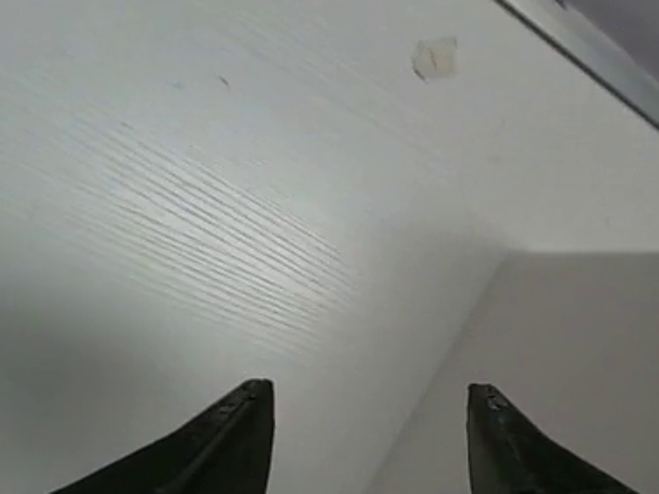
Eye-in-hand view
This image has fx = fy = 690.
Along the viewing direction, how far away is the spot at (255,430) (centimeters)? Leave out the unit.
13
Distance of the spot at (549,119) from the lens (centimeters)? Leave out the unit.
43
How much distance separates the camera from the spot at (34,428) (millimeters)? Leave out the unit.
341
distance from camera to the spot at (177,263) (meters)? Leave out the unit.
0.36
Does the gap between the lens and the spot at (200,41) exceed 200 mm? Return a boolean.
true
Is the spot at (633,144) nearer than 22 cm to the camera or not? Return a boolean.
false
